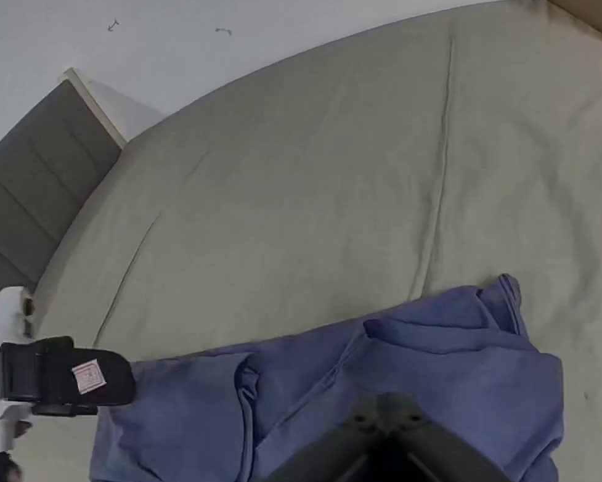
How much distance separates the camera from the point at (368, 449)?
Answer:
75 millimeters
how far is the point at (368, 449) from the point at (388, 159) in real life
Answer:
390 millimeters
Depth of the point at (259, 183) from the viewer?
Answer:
524 millimeters
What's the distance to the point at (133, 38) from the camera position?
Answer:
981 millimeters
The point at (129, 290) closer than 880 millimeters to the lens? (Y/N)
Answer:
Y
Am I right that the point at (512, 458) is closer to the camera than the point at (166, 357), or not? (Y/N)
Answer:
Y
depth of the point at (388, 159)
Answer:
421 millimeters
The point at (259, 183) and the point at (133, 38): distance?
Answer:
904 millimeters
